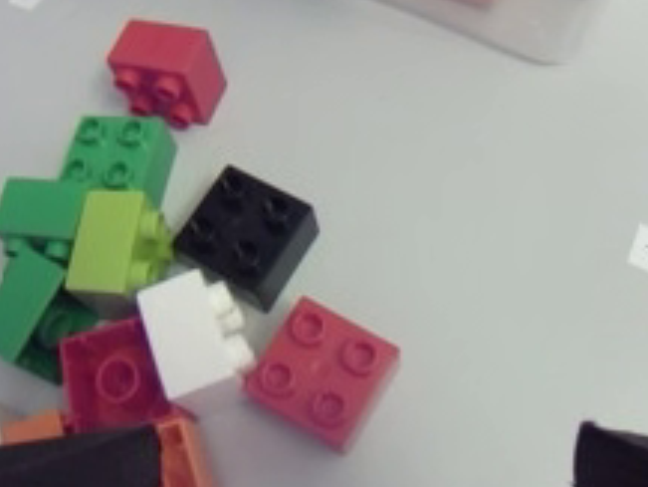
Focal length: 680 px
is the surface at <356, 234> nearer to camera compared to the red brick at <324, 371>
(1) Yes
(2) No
(2)
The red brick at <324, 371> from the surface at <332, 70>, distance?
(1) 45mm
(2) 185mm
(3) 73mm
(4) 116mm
(4)
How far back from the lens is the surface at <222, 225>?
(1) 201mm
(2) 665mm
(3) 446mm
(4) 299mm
(1)
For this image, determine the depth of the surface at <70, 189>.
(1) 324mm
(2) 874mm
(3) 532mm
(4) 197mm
(4)
